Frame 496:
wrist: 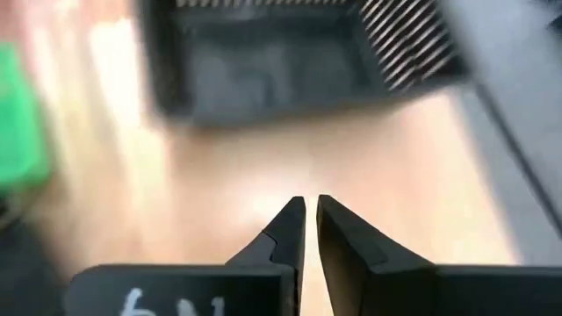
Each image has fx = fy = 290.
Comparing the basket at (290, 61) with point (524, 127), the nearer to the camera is the basket at (290, 61).
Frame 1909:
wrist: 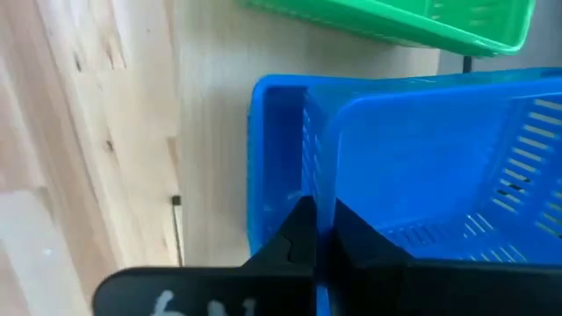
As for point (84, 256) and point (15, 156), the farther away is point (84, 256).
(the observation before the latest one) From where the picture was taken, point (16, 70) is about 26.1 cm away.
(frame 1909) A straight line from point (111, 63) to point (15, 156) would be 11.6 cm long.
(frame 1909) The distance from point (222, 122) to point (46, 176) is 17.2 cm.
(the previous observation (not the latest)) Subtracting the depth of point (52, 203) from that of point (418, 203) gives 7.9 cm.
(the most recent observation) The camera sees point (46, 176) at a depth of 26.1 cm.
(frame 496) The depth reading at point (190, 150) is 29.9 cm.
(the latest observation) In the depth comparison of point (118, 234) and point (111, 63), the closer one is point (111, 63).
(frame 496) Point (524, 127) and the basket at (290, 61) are 153.3 cm apart.
